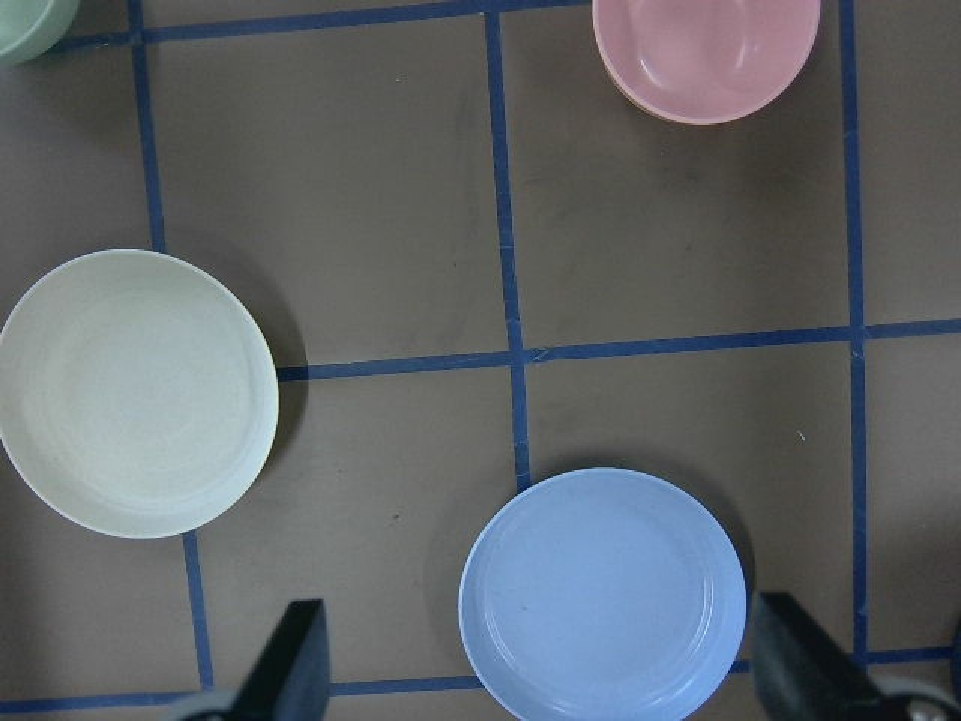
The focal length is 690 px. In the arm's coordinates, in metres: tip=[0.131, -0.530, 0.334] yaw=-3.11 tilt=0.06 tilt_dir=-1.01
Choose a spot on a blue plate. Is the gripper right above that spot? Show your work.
Blue plate: pixel (604, 592)
Going straight down, the gripper lands at: (517, 423)
Gap right in the picture ≈ 0.063 m
Gap up in the picture ≈ -0.126 m
Picture right, in the arm's axes = (cos(yaw), sin(yaw)) = (cos(-3.11), sin(-3.11)) = (-1.000, -0.032)
Picture up, in the arm's axes = (-sin(yaw), cos(yaw)) = (0.032, -1.000)
Move = gap right * picture right + gap up * picture up = 0.063 * (-1.000, -0.032) + (-0.126) * (0.032, -1.000) = (-0.067, 0.124) m
Target = tip + move = (0.131, -0.530) + (-0.067, 0.124) = (0.064, -0.406) m
Distance to move = sqrt((-0.067)^2 + 0.124^2) = 0.141 m
Lined up (within 0.02 m)? 0.141 >= 0.02, so no
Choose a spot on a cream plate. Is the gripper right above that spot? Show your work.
Cream plate: pixel (137, 391)
Going straight down, the gripper lands at: (517, 423)
Gap right in the picture ≈ -0.273 m
Gap up in the picture ≈ 0.027 m
Picture right, in the arm's axes = (cos(yaw), sin(yaw)) = (cos(-3.11), sin(-3.11)) = (-1.000, -0.032)
Picture up, in the arm's axes = (-sin(yaw), cos(yaw)) = (0.032, -1.000)
Move = gap right * picture right + gap up * picture up = -0.273 * (-1.000, -0.032) + 0.027 * (0.032, -1.000) = (0.274, -0.018) m
Target = tip + move = (0.131, -0.530) + (0.274, -0.018) = (0.405, -0.548) m
Distance to move = sqrt(0.274^2 + (-0.018)^2) = 0.275 m
Lined up (within 0.02 m)? 0.275 >= 0.02, so no
